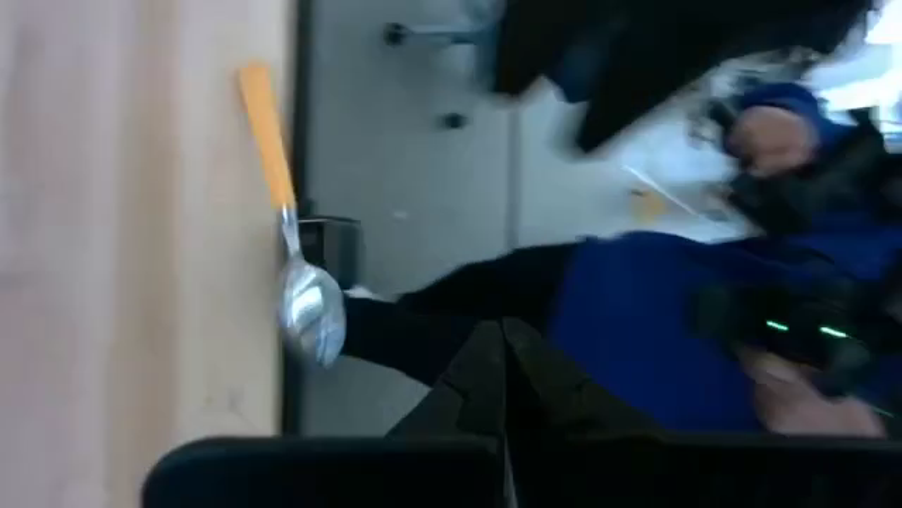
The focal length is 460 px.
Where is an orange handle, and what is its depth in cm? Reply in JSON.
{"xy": [255, 79], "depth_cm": 29.9}
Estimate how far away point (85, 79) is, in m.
0.228
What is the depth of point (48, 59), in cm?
21.7
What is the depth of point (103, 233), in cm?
23.4
